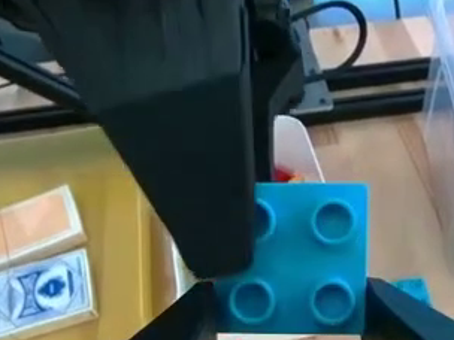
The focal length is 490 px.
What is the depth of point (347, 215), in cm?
9.8
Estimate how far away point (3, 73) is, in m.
0.462
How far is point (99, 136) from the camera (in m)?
0.504
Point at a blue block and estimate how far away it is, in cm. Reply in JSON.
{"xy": [294, 296], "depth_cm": 9.8}
